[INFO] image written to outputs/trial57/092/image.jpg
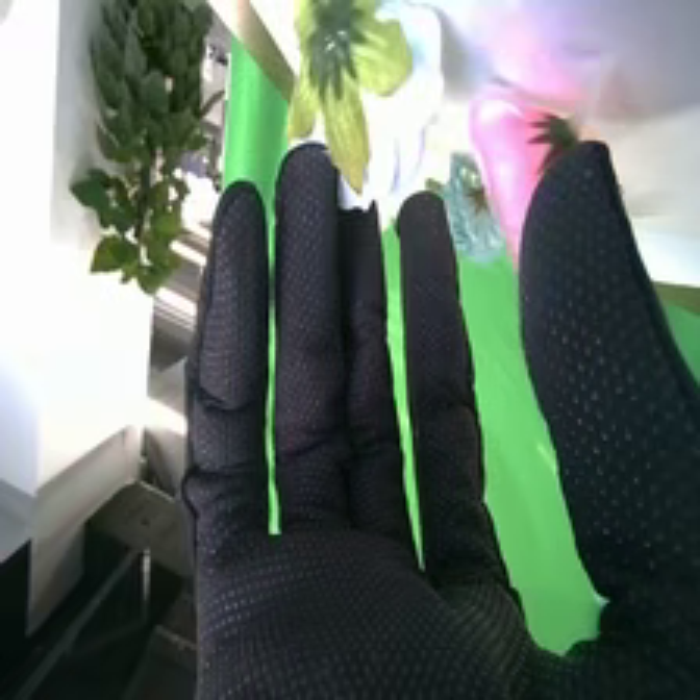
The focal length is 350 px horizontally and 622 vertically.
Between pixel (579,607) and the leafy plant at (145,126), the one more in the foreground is pixel (579,607).
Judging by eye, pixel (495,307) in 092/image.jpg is 1.2m from the camera.
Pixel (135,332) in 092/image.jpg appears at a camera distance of 3.3m.
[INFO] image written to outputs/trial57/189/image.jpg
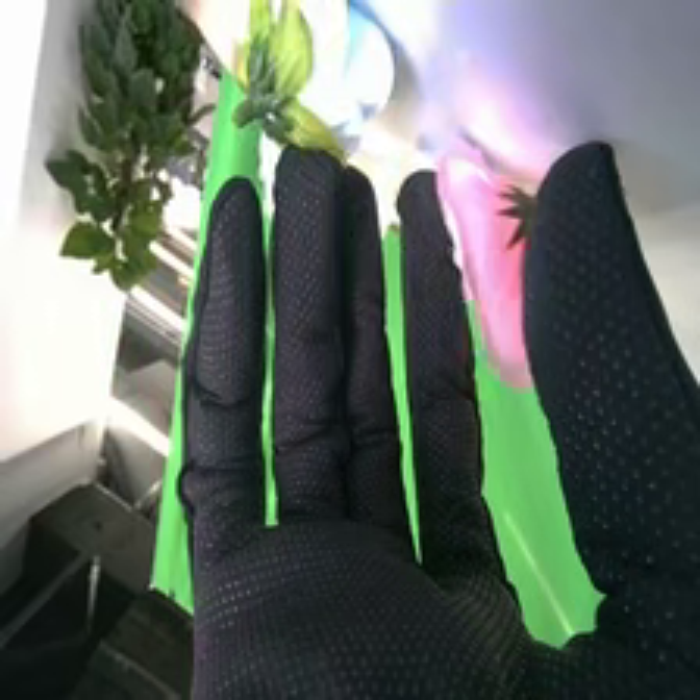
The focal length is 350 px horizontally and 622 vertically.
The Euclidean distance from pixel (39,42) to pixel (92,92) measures 0.3m.
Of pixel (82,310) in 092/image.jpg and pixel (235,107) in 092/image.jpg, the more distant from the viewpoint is pixel (82,310) in 092/image.jpg.
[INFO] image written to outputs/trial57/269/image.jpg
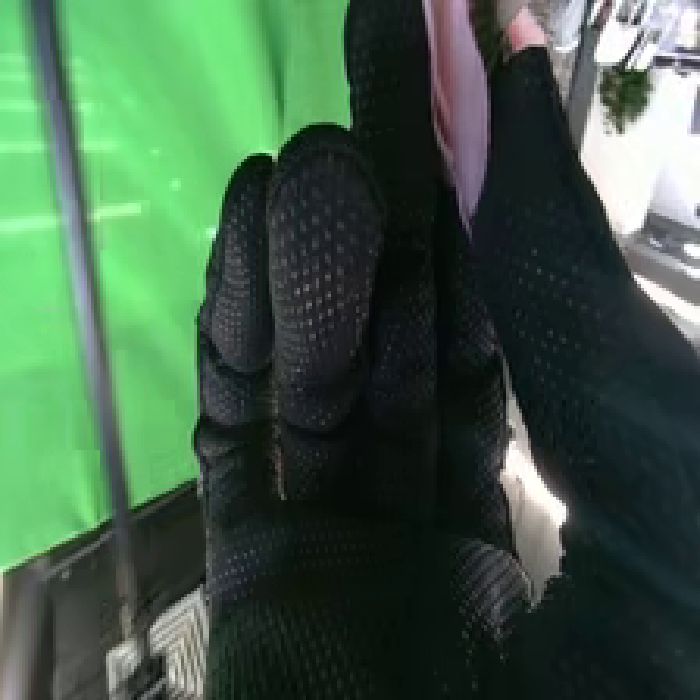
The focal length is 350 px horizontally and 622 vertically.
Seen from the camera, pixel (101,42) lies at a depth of 0.9m.
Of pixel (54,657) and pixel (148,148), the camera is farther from pixel (54,657).
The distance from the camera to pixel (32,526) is 1.0m.
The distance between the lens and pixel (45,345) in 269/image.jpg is 0.9m.
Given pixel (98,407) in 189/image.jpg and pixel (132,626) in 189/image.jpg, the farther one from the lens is pixel (98,407) in 189/image.jpg.
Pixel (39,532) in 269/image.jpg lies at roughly 1.0m from the camera.
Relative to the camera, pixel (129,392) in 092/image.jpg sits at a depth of 3.4m.
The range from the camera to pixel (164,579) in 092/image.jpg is 2.6m.
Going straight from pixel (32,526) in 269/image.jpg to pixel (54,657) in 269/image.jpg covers 1.4m.
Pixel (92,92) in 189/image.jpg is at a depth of 2.4m.
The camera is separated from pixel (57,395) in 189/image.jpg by 2.9m.
